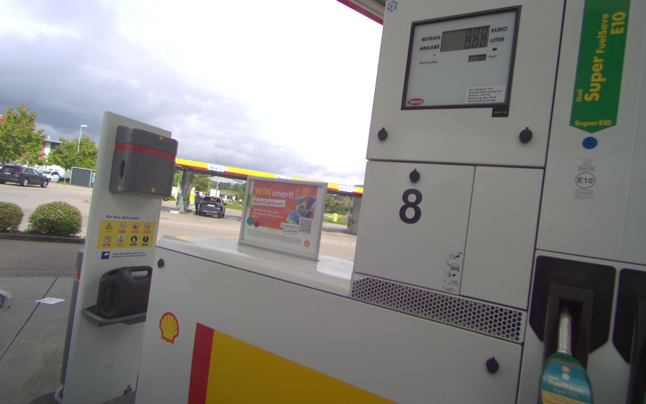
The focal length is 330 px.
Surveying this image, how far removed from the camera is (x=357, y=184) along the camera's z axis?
31.8 m

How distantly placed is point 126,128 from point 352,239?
21.8 m

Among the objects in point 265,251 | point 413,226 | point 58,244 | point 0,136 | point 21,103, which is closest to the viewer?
point 58,244

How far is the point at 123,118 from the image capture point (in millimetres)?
1986

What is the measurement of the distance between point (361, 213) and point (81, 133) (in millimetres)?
43028

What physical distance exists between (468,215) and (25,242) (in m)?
27.3

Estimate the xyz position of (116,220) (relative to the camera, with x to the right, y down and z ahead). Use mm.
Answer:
(-9533, 403, 15215)

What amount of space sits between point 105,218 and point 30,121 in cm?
2868

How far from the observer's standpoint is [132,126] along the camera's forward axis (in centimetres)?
206

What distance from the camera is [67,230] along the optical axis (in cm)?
811

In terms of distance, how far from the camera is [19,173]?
27.8m

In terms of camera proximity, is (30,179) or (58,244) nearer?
(58,244)

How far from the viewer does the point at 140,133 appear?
1.96 metres

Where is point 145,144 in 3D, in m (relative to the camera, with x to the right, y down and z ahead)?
(-0.93, -0.34, 1.74)

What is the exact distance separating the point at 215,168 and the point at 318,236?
345 inches

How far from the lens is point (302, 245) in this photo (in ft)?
51.9

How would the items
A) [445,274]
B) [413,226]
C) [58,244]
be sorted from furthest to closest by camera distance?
[413,226] > [445,274] > [58,244]

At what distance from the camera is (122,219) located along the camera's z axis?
15.7 m

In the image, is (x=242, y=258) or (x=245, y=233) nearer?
(x=242, y=258)

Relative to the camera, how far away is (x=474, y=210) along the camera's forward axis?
1065 inches

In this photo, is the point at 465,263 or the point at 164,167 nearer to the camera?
the point at 164,167

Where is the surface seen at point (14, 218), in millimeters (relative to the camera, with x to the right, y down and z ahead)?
(-7212, 162, 7731)

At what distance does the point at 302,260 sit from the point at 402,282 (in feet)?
12.4
